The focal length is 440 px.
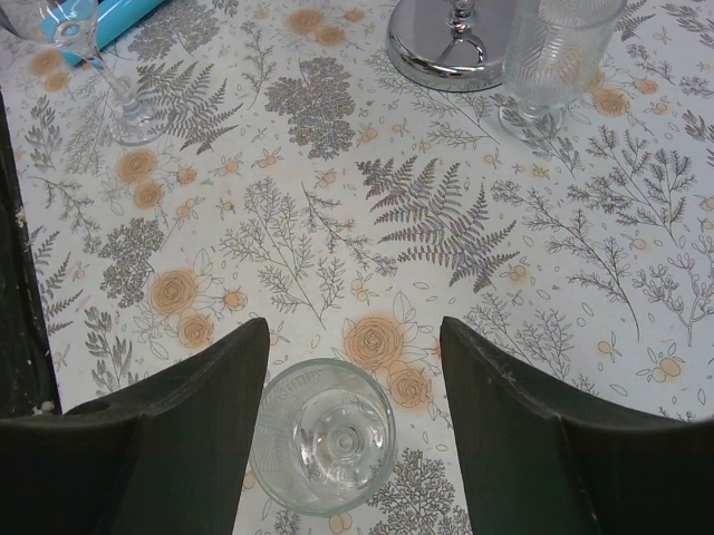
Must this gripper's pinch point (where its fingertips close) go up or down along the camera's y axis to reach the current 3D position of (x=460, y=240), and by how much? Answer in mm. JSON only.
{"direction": "up", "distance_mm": 45}

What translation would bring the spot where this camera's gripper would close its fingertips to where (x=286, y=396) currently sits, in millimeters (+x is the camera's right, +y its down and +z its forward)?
(-33, 40, 59)

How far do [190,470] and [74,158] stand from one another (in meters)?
0.46

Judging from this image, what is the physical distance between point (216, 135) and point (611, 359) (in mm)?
386

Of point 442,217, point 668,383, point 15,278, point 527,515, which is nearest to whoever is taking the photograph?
point 527,515

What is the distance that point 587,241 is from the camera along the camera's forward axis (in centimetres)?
33.7

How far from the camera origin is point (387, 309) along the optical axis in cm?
33.3

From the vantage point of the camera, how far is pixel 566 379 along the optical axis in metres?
0.30

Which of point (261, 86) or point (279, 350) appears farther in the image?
point (261, 86)

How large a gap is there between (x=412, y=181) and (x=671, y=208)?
20.4cm

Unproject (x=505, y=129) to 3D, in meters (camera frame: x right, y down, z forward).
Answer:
(0.132, -0.127, 0.387)

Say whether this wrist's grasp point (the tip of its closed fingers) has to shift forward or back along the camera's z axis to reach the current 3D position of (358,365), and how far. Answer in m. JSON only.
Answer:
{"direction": "forward", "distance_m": 0.170}

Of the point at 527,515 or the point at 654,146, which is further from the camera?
the point at 654,146

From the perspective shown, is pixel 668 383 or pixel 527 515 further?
pixel 668 383

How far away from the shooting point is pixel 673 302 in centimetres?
31.1

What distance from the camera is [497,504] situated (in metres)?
0.09

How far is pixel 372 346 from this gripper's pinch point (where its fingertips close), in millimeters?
178

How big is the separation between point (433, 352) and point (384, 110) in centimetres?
23.2

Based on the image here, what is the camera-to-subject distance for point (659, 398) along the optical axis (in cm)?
28.7

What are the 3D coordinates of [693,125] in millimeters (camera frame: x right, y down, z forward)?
(285, -125, 368)

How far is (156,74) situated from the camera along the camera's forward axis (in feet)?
1.54

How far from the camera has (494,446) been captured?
92 millimetres

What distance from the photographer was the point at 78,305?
1.197 ft

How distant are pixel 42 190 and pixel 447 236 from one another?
388mm

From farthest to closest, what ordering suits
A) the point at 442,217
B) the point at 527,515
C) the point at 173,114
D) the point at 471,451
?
the point at 173,114 → the point at 442,217 → the point at 471,451 → the point at 527,515

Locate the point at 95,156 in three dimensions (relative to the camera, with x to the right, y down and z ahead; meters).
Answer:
(-0.260, -0.115, 0.430)

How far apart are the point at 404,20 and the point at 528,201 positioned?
226 mm
